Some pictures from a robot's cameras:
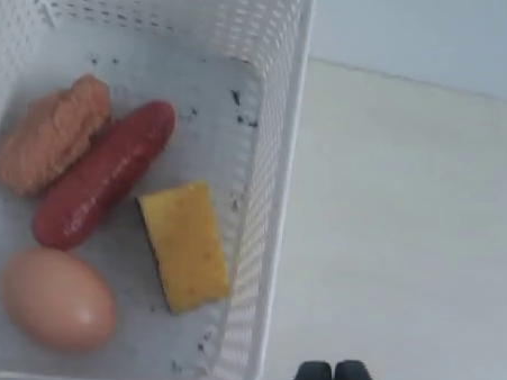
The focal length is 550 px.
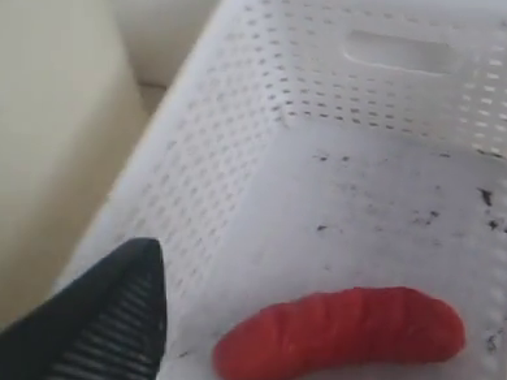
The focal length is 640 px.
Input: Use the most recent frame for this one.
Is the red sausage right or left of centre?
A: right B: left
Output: A
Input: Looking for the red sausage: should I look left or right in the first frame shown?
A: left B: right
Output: A
